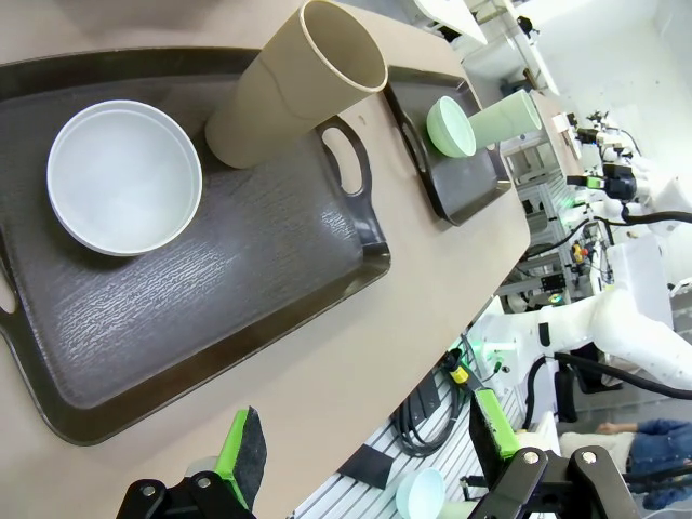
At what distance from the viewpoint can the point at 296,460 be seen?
37.7cm

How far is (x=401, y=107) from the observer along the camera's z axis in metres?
0.648

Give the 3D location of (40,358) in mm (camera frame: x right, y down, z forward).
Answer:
(-204, 61, 206)

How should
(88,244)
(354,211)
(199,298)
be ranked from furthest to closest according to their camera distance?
(354,211) > (199,298) > (88,244)

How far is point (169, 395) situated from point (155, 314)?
6.6 centimetres

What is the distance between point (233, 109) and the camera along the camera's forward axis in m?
0.325

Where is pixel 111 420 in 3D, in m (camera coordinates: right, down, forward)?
(-0.168, 0.112, 0.239)

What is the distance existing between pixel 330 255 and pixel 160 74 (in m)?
0.285

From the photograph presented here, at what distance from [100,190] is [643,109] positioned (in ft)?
13.956

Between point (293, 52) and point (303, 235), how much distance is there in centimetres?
22.6

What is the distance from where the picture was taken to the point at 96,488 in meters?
0.217

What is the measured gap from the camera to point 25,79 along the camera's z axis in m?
0.211

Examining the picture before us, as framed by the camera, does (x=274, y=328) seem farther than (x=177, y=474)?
Yes

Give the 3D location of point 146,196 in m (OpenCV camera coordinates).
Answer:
(-0.154, -0.057, 0.281)

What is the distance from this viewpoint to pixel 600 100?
2.995 m

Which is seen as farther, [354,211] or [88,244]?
[354,211]

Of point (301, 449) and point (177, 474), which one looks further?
point (301, 449)

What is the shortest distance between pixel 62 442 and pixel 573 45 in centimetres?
430.8

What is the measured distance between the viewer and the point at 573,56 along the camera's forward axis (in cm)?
296.2

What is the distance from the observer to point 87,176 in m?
0.247

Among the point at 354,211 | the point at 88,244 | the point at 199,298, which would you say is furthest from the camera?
the point at 354,211

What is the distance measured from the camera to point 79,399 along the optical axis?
0.728ft

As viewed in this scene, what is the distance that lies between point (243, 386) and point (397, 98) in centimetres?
54.4
